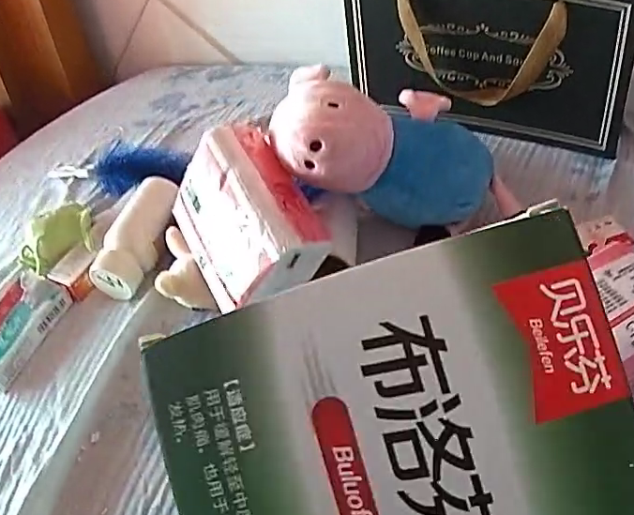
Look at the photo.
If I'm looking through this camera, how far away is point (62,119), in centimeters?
82.4
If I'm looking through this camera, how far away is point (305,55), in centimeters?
77.2
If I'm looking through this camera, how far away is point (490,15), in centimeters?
48.2
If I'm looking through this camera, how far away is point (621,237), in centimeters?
40.5
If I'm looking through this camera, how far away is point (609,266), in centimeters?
34.0
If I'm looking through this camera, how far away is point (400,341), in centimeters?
9.7
